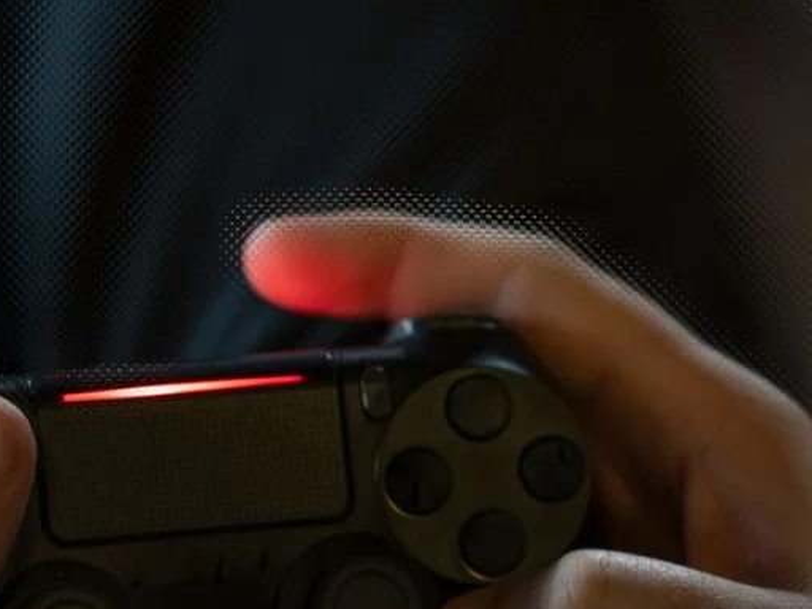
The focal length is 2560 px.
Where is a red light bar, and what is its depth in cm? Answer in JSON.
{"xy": [183, 387], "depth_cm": 44.9}
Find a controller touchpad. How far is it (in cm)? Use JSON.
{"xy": [192, 463], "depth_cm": 44.6}
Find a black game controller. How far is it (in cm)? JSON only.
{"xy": [206, 520], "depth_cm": 44.7}
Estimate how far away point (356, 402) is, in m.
0.453
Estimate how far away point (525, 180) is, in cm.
53.3
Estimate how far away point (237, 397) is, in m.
0.448
